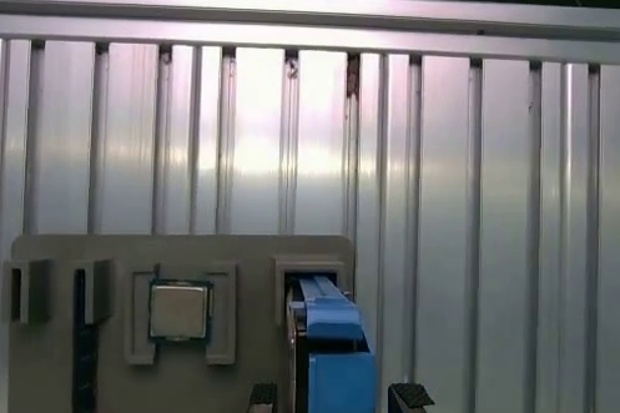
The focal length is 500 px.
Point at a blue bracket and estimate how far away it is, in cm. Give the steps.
Pixel: (341, 386)
Edges: (310, 359), (374, 355)
Apparent size = √((374 − 310)² + (359 − 355)²) = 64 px
True size ≈ 2.0 cm
Distance from the camera = focal length × true size ÷ apparent size = 500 × 2.0 ÷ 64 = 15.6 cm
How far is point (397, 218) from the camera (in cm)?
31.7
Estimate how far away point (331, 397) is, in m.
0.151
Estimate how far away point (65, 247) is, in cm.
29.8
